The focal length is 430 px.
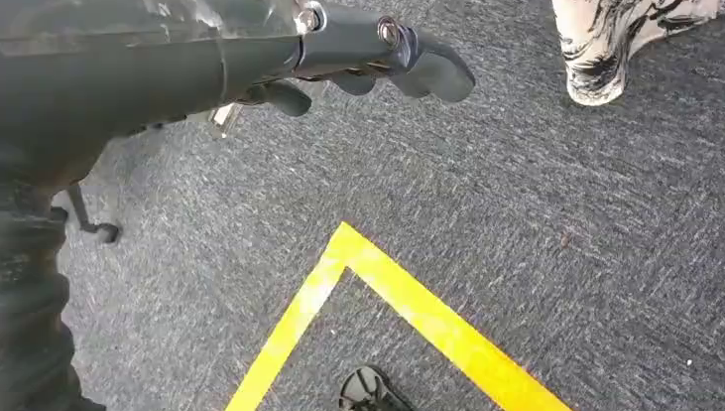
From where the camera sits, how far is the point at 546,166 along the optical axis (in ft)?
1.842

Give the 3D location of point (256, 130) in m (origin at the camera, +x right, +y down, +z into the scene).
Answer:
(-0.222, -0.156, 0.900)

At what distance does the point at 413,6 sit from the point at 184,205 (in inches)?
25.74

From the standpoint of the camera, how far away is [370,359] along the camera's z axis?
646 mm

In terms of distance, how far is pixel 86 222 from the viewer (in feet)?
3.694

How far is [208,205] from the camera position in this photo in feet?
3.077

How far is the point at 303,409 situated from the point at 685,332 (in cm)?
55.6

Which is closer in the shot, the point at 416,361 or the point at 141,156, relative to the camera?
the point at 416,361

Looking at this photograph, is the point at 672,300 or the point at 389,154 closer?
the point at 672,300

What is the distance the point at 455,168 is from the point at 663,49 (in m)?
0.292

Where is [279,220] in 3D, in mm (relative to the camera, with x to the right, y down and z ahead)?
(-158, 30, 811)

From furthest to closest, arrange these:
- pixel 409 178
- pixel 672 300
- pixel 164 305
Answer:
pixel 164 305 > pixel 409 178 > pixel 672 300

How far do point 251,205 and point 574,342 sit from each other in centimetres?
62.4

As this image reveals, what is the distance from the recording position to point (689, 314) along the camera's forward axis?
444 mm

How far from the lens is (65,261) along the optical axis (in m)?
1.259

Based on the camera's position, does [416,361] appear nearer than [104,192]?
Yes

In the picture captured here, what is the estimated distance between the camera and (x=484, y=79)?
638mm

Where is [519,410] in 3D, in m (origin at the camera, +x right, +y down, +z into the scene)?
(0.196, 0.257, 0.517)

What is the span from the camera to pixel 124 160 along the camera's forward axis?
3.868 feet

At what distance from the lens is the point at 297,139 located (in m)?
0.830

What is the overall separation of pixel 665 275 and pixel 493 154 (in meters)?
0.259

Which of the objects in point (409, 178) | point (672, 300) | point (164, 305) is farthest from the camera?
point (164, 305)

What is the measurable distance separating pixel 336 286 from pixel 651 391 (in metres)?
0.449
